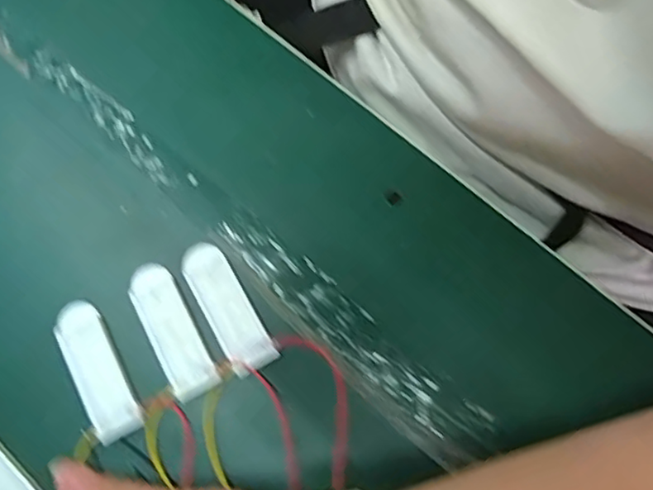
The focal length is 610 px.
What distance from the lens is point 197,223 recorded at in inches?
11.03

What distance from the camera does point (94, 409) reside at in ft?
0.838

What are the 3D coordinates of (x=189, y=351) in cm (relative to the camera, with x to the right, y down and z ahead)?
(-6.0, 4.6, 26.1)

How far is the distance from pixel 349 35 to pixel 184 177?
0.126 m

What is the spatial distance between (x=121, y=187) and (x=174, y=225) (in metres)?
0.034

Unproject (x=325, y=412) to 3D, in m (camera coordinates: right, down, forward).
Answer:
(-0.002, 0.084, 0.311)

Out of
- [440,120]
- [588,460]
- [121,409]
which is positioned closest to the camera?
[588,460]

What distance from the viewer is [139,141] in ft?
0.947

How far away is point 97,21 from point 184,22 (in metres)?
0.046

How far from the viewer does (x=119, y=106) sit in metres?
0.292

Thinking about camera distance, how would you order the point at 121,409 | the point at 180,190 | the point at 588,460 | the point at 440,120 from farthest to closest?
the point at 440,120 → the point at 180,190 → the point at 121,409 → the point at 588,460

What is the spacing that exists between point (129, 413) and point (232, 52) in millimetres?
177

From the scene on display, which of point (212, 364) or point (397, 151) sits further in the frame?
point (397, 151)

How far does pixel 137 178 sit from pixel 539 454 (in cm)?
20.4

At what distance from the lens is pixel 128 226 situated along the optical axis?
0.928 ft

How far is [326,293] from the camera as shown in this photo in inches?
10.75

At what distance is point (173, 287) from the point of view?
268mm

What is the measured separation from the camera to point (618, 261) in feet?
1.172

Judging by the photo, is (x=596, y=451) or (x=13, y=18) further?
(x=13, y=18)

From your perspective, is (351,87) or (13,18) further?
(351,87)

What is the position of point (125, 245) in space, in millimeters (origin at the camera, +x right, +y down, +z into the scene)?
(-95, 0, 280)

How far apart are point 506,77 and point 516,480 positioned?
0.535 feet

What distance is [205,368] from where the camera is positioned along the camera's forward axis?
0.852ft
